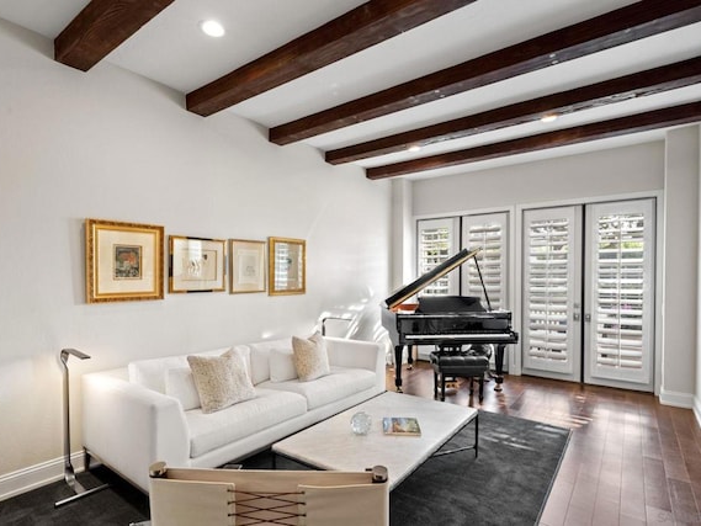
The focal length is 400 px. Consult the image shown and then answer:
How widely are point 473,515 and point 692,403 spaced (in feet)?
11.1

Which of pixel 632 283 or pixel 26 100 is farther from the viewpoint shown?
pixel 632 283

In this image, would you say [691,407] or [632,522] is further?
[691,407]

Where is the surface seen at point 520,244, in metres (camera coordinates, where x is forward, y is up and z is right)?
(5.60, 0.26, 2.38)

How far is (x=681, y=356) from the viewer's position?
13.9ft

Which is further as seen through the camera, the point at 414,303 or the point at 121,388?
the point at 414,303

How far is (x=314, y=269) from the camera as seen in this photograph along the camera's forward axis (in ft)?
16.2

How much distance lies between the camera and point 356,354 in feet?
13.9

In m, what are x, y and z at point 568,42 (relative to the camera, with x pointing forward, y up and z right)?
(2.50, 1.38, 1.37)

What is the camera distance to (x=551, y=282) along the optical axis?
532 cm

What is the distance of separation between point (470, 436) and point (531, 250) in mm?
3029

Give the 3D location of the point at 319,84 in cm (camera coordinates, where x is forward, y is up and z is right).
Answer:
(335, 148, -25)

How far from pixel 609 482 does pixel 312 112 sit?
151 inches

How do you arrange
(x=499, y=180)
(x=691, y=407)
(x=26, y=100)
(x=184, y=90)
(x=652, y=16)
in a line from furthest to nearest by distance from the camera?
1. (x=499, y=180)
2. (x=691, y=407)
3. (x=184, y=90)
4. (x=26, y=100)
5. (x=652, y=16)

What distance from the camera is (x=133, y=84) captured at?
320cm

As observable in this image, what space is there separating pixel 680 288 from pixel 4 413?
5.97 meters

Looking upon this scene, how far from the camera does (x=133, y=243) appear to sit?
125 inches

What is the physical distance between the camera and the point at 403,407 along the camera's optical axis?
307 cm

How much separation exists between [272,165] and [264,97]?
0.88 m

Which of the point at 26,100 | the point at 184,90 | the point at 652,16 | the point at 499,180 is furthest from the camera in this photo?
the point at 499,180

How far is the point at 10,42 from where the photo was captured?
2593 mm

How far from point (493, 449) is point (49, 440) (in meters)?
3.23

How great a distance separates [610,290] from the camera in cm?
492
